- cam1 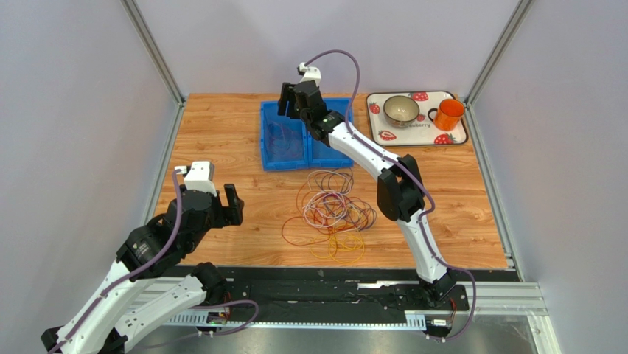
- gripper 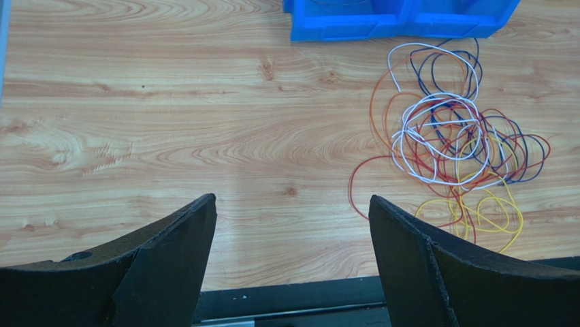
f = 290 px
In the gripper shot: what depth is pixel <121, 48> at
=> 38.1 cm
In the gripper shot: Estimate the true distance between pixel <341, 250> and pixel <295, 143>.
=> 15.3 cm
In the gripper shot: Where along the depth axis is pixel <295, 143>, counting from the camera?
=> 39.6 cm
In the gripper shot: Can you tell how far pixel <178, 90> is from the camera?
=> 38.4 cm
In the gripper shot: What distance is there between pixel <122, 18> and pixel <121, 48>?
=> 4.3 cm
